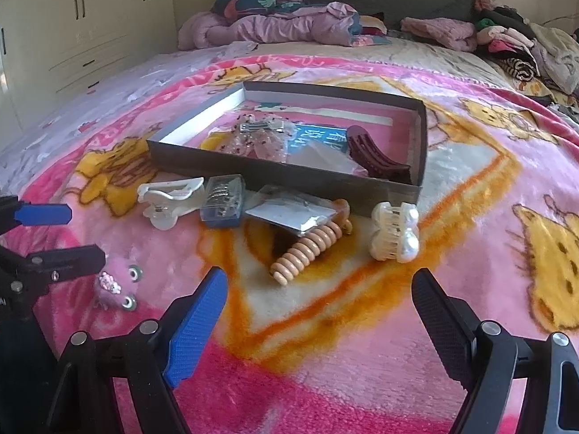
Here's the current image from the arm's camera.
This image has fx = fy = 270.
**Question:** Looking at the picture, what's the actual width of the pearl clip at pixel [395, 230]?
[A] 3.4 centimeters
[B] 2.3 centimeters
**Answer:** A

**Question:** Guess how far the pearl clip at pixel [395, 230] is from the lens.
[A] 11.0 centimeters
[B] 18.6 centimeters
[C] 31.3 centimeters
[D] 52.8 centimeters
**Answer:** B

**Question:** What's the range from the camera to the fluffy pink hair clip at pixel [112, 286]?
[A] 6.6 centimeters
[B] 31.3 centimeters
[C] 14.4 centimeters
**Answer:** C

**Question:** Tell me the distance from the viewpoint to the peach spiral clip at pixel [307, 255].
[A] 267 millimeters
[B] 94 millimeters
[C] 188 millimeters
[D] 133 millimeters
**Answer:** C

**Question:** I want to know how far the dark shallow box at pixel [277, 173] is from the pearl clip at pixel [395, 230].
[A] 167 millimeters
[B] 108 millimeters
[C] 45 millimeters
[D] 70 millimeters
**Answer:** B

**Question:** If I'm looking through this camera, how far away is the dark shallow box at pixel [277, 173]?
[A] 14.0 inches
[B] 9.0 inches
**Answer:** B

